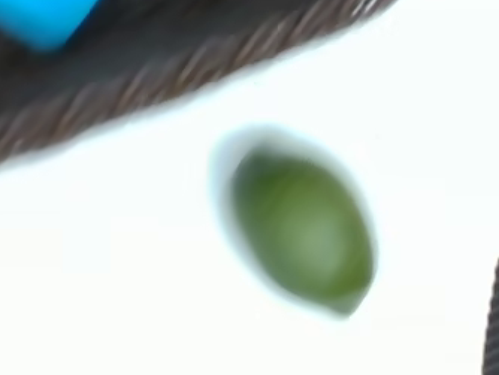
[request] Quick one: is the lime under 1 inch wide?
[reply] no
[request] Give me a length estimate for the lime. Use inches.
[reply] 2.9
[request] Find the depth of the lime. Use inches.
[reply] 13.7
